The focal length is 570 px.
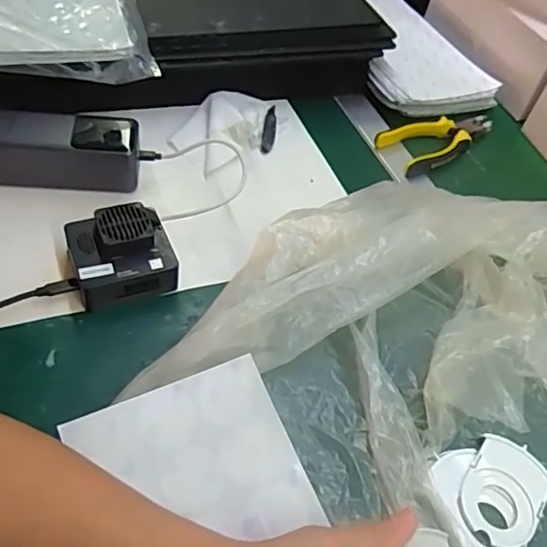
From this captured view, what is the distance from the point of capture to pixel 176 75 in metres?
0.59

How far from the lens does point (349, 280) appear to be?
448 millimetres

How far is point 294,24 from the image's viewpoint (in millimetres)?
638

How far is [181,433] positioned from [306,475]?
0.09 m

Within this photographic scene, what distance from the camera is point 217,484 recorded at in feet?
1.24

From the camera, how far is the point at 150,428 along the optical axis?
0.39 metres

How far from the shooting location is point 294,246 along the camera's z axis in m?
0.46

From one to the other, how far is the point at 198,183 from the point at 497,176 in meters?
0.36

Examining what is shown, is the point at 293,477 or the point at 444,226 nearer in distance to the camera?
the point at 293,477

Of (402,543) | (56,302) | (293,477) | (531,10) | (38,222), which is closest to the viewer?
(402,543)

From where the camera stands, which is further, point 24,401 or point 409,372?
point 409,372

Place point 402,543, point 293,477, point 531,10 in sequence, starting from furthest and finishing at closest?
1. point 531,10
2. point 293,477
3. point 402,543

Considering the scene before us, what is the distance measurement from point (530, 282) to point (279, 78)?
348 millimetres

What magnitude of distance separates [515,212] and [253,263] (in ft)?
0.80

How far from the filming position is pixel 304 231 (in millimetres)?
464

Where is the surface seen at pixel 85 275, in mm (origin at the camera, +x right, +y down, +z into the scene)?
(-145, 2, 438)

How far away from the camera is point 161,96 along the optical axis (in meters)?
0.61

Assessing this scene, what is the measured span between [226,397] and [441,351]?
0.551 feet

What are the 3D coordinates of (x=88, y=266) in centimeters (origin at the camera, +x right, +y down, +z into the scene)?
(-14.2, -0.5, 43.9)

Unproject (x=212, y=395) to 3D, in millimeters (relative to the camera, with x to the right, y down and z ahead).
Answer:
(-43, 87, 406)

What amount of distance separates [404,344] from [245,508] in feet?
0.62

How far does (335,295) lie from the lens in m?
0.45
